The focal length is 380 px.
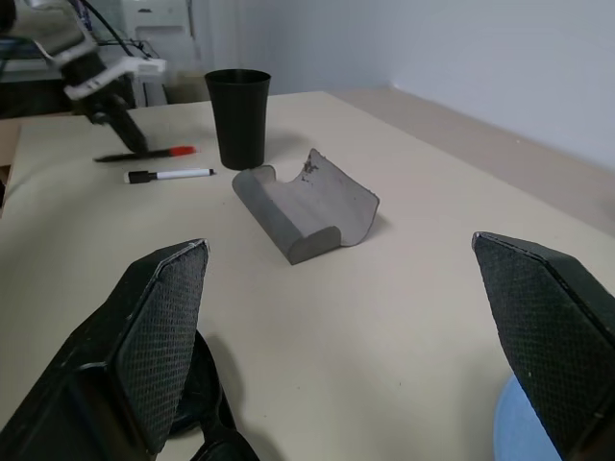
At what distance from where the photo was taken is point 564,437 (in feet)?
0.216

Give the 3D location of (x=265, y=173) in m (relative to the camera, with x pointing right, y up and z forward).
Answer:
(-0.046, 0.069, 0.461)

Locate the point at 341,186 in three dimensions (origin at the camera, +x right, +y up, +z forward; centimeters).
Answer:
(4.4, 5.0, 44.3)

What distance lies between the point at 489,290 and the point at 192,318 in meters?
0.072

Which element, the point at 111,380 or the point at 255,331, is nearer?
the point at 111,380

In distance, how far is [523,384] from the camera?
0.257ft

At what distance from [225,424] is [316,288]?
13.5 cm

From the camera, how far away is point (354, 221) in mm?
405

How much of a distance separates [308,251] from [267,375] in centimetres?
13.2

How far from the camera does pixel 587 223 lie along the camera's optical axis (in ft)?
1.414

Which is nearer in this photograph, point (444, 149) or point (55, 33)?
point (55, 33)

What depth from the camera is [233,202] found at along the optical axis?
0.437 metres

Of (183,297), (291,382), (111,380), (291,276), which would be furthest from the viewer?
(291,276)

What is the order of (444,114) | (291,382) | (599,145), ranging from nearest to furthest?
(291,382) < (599,145) < (444,114)

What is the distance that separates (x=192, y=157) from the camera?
530 mm

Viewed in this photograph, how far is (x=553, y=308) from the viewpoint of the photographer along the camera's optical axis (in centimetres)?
6.9

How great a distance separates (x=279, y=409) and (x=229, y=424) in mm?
31

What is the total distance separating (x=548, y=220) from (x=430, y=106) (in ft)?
1.454

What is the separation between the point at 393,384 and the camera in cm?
25.1

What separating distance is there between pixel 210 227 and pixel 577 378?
1.185ft

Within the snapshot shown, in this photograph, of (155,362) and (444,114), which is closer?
(155,362)

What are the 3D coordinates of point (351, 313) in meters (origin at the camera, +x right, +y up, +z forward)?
(0.038, -0.067, 0.303)

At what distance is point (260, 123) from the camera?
0.487 meters
